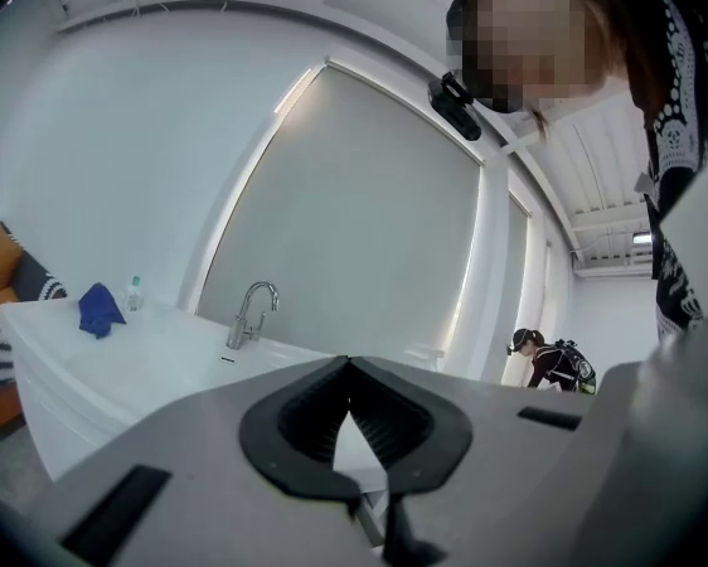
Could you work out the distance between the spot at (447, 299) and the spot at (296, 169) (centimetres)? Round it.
around 126cm
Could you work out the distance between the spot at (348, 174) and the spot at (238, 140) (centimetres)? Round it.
around 58cm
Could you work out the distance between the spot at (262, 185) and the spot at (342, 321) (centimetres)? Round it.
around 79cm
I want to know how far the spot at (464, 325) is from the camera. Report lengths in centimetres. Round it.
around 128cm
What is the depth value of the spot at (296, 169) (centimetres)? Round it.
around 84cm
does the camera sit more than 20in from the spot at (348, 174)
yes
